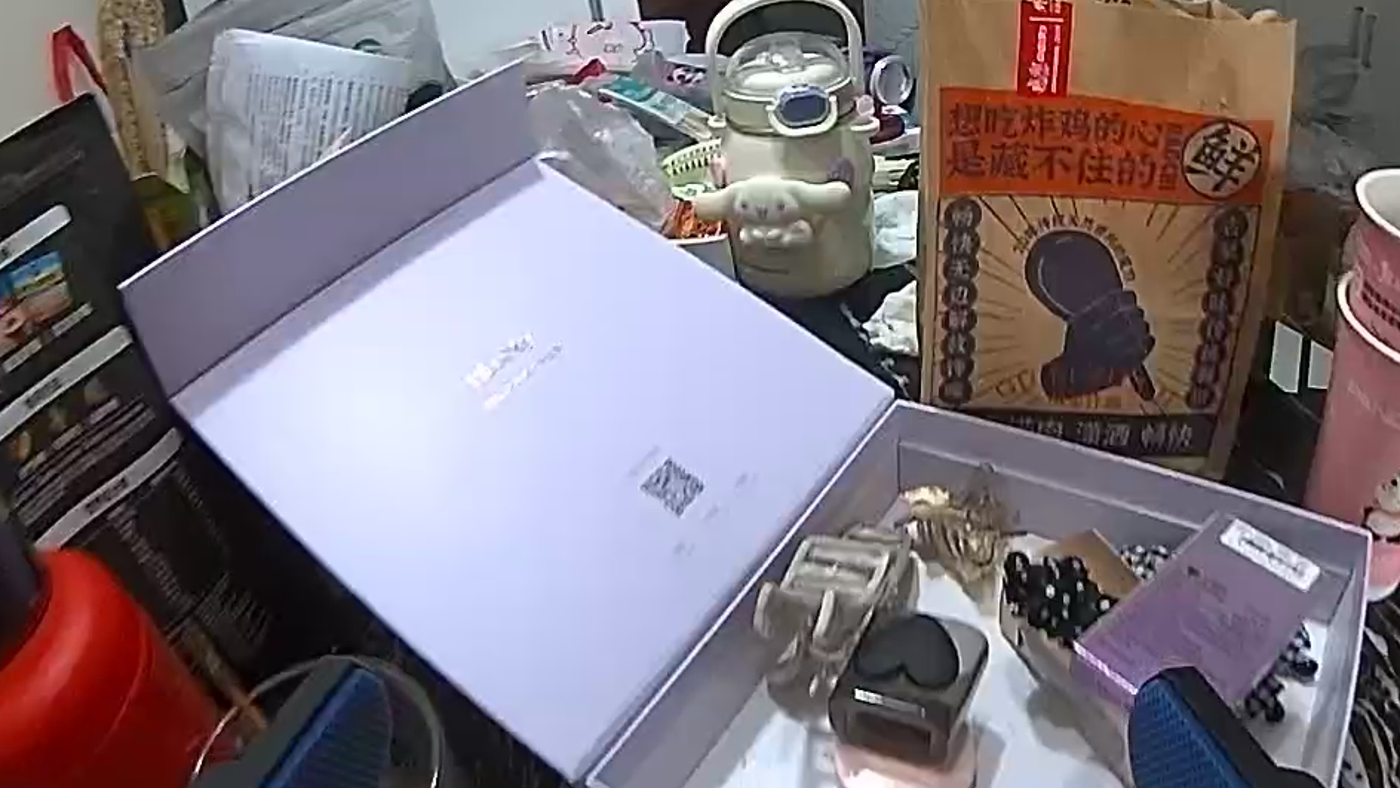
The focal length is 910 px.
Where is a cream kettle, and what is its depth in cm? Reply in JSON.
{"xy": [783, 46], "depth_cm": 52.2}
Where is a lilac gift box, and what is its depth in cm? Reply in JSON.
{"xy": [512, 414], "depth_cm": 34.8}
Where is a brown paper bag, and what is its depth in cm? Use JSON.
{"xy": [1105, 147], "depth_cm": 32.4}
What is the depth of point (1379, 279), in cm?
26.9
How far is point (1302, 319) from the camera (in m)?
1.61
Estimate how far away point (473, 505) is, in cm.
32.0
